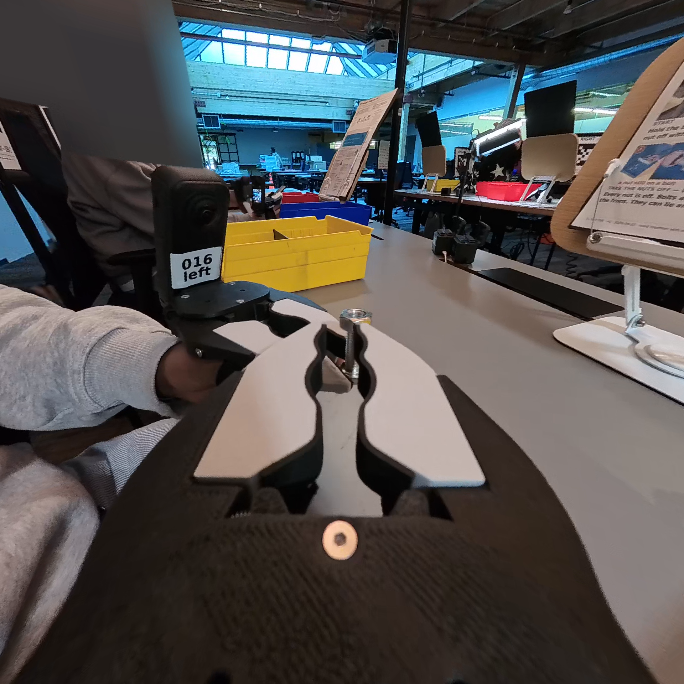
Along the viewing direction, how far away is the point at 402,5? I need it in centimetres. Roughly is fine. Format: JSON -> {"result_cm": 126}
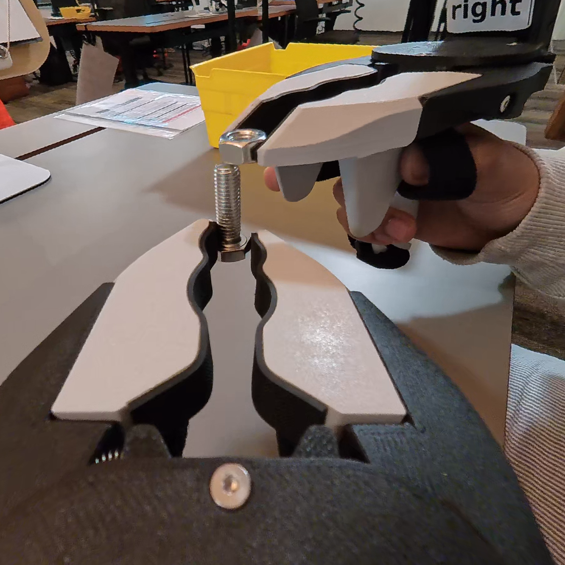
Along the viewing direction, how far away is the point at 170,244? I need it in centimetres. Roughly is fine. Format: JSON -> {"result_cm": 11}
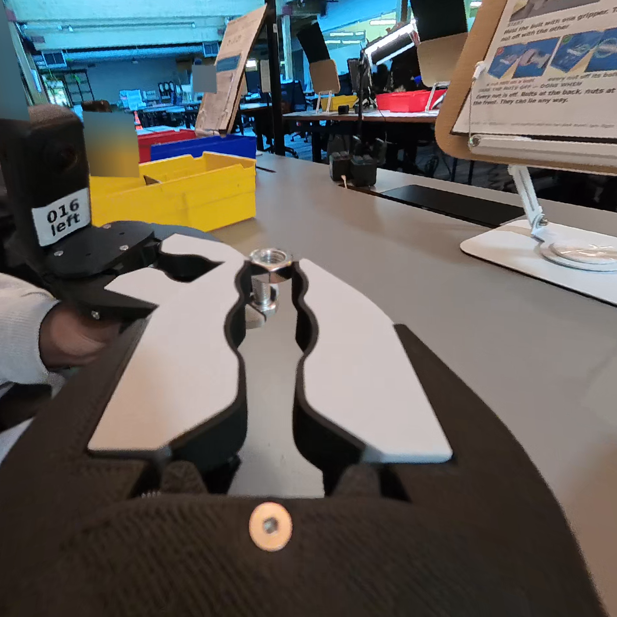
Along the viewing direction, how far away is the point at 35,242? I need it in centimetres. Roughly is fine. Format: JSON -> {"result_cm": 21}
